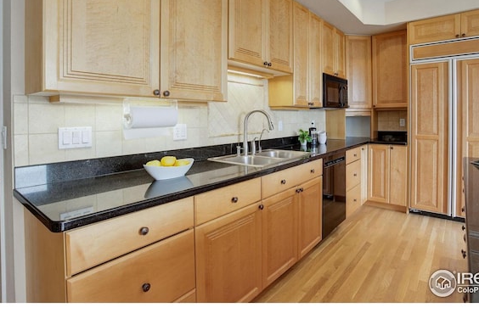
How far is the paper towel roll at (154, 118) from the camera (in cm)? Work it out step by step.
Opposite edges: (123, 117), (177, 117)
True size: about 29.8 cm
Size in the image = 177 - 123 = 54 px
Focal length: about 270 px
Distance = focal length * true size / size in the image = 270 * 29.8 / 54 = 149.0 cm
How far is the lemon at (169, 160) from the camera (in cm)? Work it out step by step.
Opposite edges: (160, 161), (176, 161)
True size: about 8.7 cm
Size in the image = 176 - 160 = 16 px
Distance = focal length * true size / size in the image = 270 * 8.7 / 16 = 146.8 cm
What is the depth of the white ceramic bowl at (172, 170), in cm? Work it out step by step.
Opposite edges: (143, 166), (193, 163)
True size: about 25.3 cm
Size in the image = sqrt((193 - 143)^2 + (166 - 163)^2) = 50 px
Distance = focal length * true size / size in the image = 270 * 25.3 / 50 = 136.6 cm
